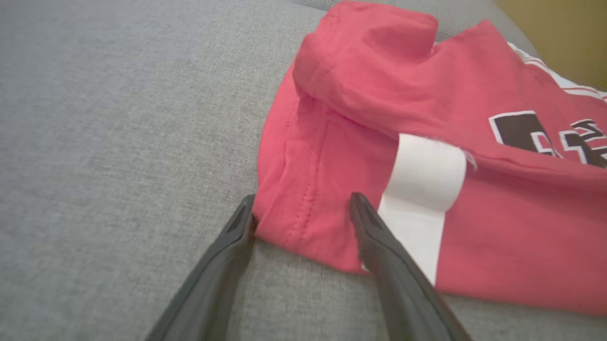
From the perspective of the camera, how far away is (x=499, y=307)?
3.54 inches

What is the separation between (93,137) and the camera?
0.326 feet

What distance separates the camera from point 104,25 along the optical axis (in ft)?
0.49

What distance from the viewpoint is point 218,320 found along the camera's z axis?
6.4cm

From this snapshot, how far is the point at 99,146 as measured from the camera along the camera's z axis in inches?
3.84

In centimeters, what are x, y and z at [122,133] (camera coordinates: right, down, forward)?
(-8.3, -2.2, 10.3)

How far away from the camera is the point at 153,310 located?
71mm

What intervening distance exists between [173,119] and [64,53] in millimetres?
92

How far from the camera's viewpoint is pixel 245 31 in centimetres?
17.2

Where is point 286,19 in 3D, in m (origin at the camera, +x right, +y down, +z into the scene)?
(-0.015, -0.143, 0.201)

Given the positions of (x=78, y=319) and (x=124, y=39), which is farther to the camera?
(x=124, y=39)

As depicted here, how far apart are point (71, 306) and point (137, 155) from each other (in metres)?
0.06

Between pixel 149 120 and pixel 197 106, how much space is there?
0.076 feet

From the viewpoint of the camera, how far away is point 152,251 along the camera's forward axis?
0.08 metres

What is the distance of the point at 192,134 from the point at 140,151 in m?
0.02

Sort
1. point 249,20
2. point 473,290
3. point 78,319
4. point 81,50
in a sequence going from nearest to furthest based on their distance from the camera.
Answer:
point 78,319 < point 473,290 < point 81,50 < point 249,20

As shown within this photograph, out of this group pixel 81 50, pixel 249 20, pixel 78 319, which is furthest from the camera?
pixel 249 20

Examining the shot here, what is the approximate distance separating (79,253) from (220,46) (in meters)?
0.14

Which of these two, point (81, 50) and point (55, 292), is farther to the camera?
point (81, 50)

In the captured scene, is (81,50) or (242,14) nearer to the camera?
(81,50)

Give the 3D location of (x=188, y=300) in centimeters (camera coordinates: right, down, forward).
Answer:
(-3.0, 3.2, 5.9)

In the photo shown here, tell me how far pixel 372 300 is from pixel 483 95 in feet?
0.49

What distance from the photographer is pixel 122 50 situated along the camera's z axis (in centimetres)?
13.6
